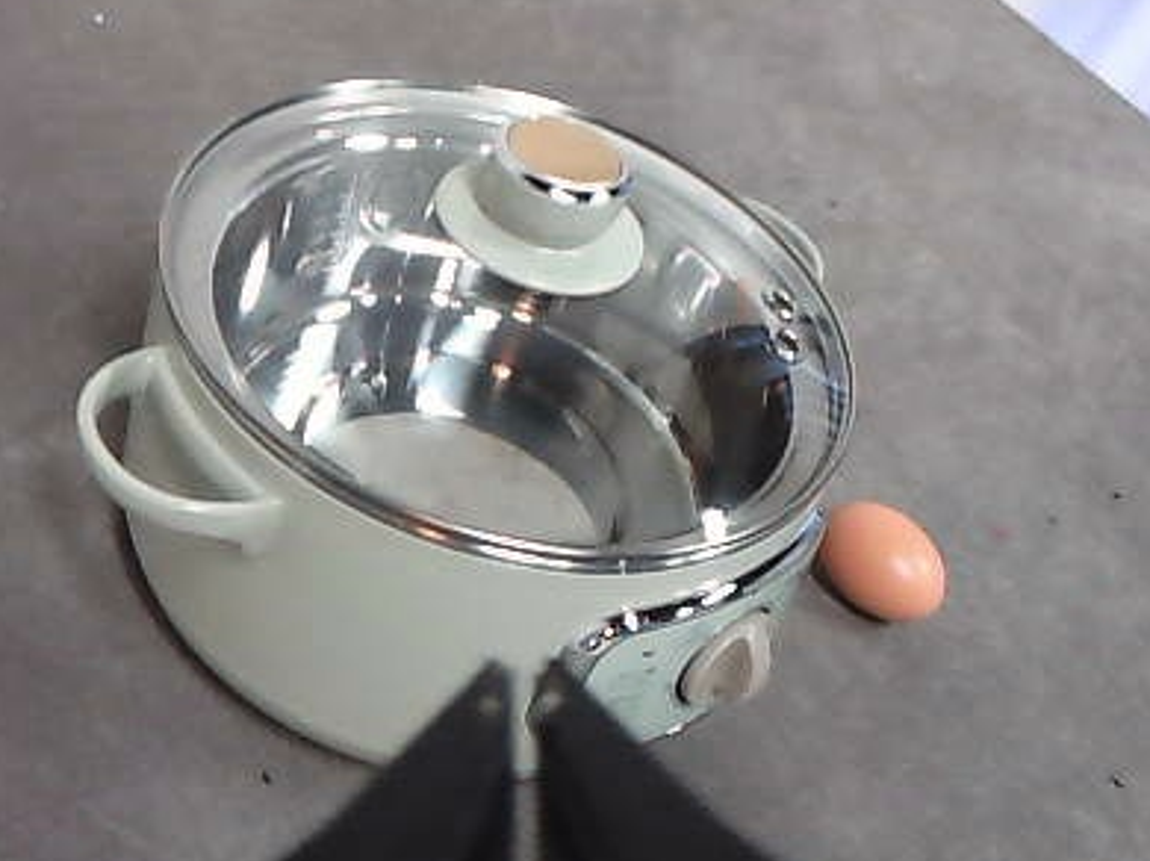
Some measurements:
Relative to the pot at 485,390, how far left/right, up/down and forward/back is the lid at 490,316, using the camera's directions?
=> right 3 mm, up 29 mm, back 22 mm
Does the pot at 485,390 stay within the width that fits between gripper fingers opened to 520 mm? (yes/no)
=> yes
Could you check if the pot at 485,390 is to the left or right of the egg at 877,558 in this image?
=> left
In the frame, which way do you look from the lid at 490,316 to find the egg at 877,558: down or up?
=> down
